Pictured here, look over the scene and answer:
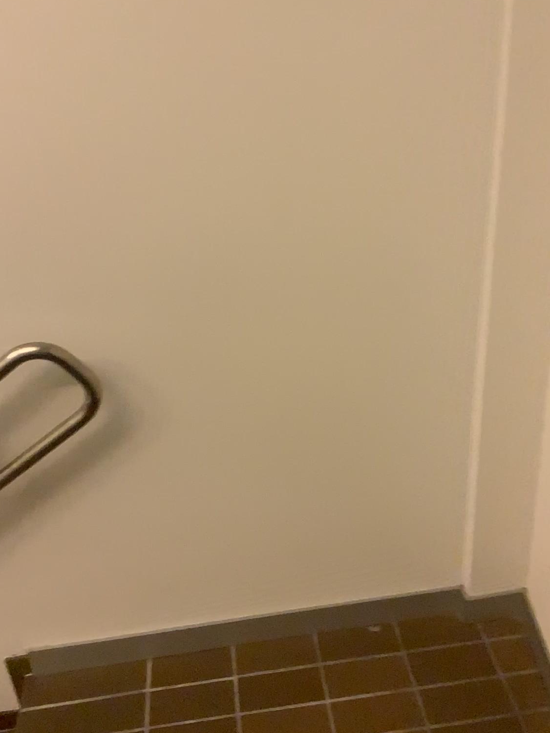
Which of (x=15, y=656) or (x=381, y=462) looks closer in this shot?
(x=381, y=462)

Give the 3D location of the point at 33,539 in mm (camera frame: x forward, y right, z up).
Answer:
(1780, -540, -386)

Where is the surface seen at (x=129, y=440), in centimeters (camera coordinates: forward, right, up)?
(168, -31, -16)

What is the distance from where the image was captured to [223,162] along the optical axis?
4.64 feet

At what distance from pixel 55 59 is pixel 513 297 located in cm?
97

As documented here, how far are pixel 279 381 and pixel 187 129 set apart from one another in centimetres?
55

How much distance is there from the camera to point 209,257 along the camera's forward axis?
1497 mm

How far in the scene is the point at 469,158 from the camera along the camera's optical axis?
1.46 metres

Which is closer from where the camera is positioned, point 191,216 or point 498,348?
point 191,216

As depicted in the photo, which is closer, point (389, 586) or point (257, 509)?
point (257, 509)

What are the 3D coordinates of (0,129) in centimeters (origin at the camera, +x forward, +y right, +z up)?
(135, -47, 41)

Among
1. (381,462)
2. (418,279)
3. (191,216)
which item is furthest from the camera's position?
(381,462)

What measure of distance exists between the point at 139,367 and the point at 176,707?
0.81 meters

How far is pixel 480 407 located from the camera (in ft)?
5.60

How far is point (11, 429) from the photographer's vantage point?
164 centimetres

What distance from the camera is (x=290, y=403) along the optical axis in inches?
65.8

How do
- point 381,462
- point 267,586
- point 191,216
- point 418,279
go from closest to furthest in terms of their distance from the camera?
point 191,216, point 418,279, point 381,462, point 267,586

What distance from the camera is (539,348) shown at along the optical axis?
163 cm

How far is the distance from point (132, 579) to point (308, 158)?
1.06 metres

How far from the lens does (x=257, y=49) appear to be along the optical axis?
4.34ft

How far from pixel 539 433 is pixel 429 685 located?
0.64m

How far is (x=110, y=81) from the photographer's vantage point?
133cm

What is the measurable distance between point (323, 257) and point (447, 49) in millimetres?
439
